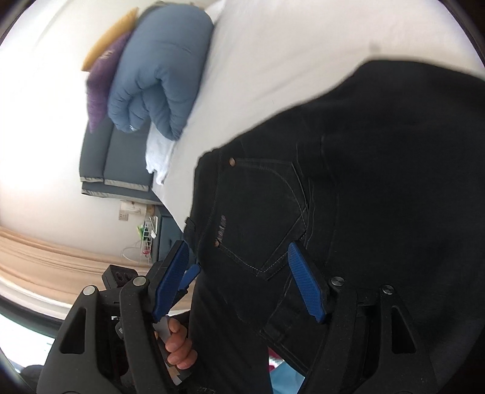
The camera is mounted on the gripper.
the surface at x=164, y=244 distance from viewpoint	5.1 feet.
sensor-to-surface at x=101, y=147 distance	4.1 feet.
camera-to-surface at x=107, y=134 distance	4.1 feet.
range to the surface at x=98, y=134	4.0 feet.
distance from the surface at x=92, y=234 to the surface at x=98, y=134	3.4 feet.
